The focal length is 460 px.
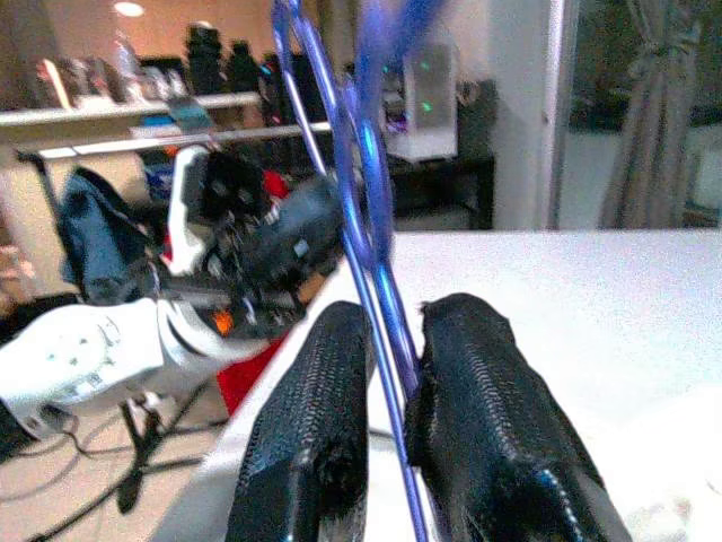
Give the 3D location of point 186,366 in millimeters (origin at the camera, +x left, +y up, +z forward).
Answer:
(101, -58, 264)

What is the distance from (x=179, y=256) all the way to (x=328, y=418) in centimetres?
21.6

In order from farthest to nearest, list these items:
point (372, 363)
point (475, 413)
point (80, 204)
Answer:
point (80, 204)
point (372, 363)
point (475, 413)

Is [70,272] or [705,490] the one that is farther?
[70,272]

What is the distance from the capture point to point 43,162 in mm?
1077

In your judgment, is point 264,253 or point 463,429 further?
point 264,253

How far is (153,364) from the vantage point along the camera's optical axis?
0.847 ft

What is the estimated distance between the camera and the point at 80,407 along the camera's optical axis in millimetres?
267

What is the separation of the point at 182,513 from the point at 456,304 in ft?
1.025

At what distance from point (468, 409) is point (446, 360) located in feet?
0.036

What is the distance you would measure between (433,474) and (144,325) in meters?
0.230

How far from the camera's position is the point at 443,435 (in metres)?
0.070

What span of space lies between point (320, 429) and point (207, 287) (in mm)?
168

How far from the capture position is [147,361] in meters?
0.258

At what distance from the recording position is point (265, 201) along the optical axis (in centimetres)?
27.7

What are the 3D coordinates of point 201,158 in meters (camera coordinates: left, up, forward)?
(0.089, 0.060, 0.254)

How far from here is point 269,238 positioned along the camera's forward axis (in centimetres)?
21.2

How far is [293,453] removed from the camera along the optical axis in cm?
5.9

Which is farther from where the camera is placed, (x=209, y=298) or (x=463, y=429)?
(x=209, y=298)

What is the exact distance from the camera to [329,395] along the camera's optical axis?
0.213ft

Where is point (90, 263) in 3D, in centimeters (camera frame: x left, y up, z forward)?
(58.3, 0.6, 98.3)

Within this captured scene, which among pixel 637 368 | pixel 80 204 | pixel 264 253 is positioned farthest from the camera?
pixel 80 204

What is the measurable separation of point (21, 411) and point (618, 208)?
4.559 feet
